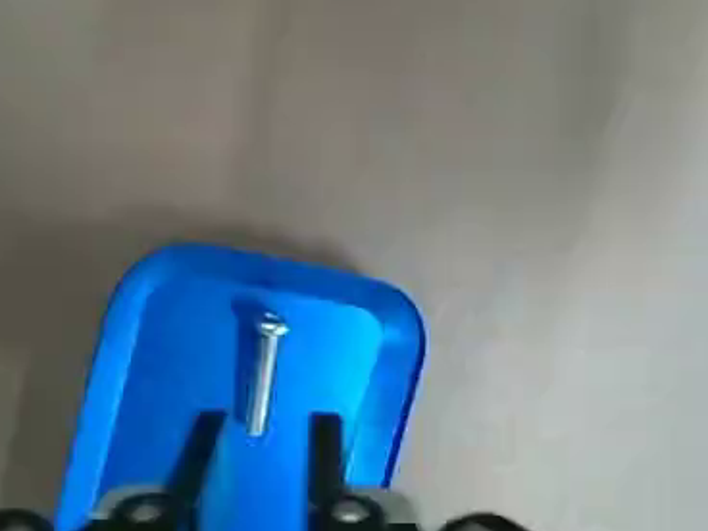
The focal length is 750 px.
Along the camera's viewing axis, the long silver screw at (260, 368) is 7.3 inches out.
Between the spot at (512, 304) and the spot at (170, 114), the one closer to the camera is the spot at (170, 114).
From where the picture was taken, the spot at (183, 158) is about 7.2 inches away.
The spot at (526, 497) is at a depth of 9.9 inches.
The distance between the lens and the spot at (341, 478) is 5.0 inches.
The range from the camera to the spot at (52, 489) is 7.4 inches.
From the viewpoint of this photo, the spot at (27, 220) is 6.8 inches away.
